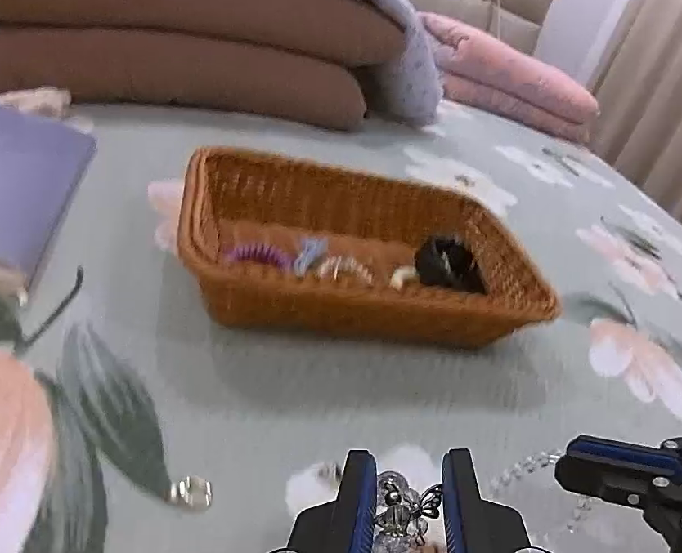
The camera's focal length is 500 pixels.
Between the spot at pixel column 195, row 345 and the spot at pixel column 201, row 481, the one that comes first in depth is the spot at pixel column 201, row 481.
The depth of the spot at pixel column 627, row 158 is 79 inches.
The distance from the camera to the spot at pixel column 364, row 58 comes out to 30 inches.
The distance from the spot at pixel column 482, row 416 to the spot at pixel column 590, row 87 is 99 inches.
